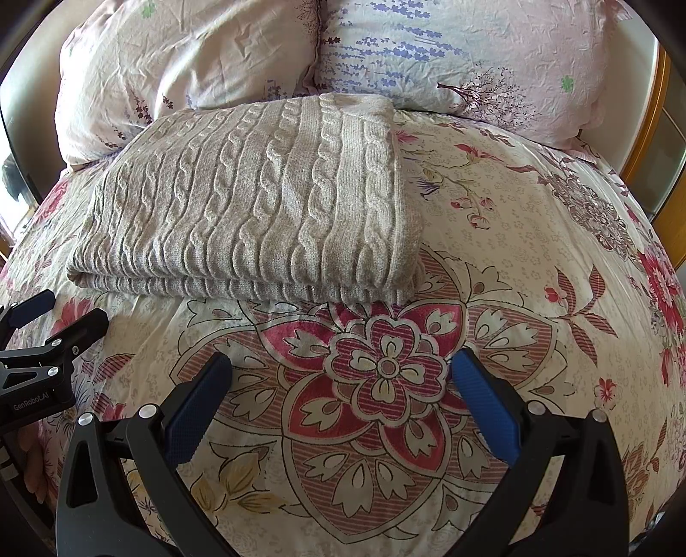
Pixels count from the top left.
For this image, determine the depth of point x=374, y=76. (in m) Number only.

0.239

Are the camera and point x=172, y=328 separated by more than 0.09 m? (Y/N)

Y.

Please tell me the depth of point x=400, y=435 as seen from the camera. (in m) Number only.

0.094

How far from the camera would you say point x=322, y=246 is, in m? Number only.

0.103

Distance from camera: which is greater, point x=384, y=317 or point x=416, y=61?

point x=416, y=61

